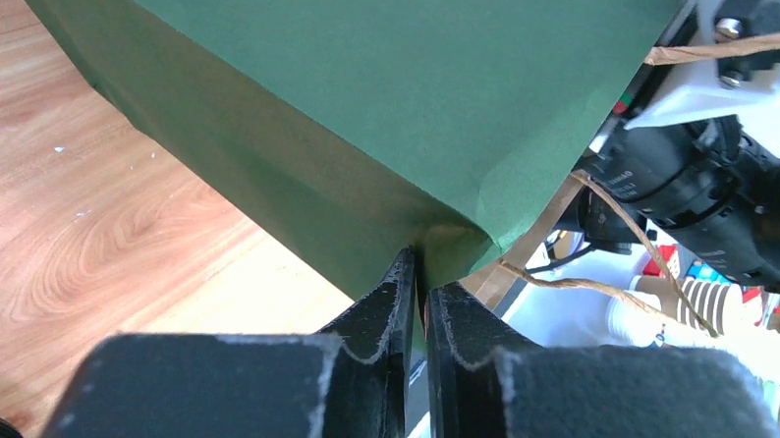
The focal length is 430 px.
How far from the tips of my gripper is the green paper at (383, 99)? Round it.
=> roughly 6cm
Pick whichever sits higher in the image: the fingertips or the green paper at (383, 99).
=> the green paper at (383, 99)
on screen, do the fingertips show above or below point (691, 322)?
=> above
